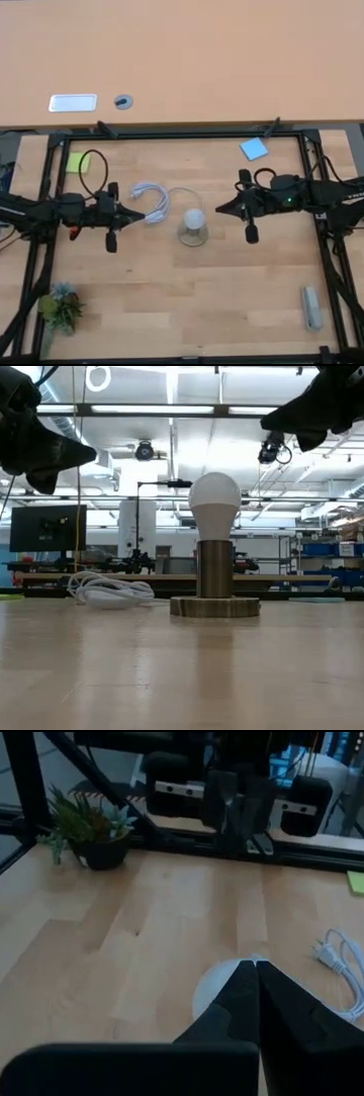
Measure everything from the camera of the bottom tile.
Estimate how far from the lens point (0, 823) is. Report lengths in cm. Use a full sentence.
Point (0, 823) has a depth from the camera of 68.6 cm.
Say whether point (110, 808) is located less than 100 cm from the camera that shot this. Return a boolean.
True
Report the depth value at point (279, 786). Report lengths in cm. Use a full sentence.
The z-distance from the camera to point (279, 786) is 33.5 cm.
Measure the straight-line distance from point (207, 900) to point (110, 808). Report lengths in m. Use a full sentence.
In the real scene, point (207, 900) and point (110, 808) are separated by 0.220 m, point to point.
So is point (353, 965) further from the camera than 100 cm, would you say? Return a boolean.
False
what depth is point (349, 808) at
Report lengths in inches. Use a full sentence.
Point (349, 808) lies at roughly 89.4 in from the camera.
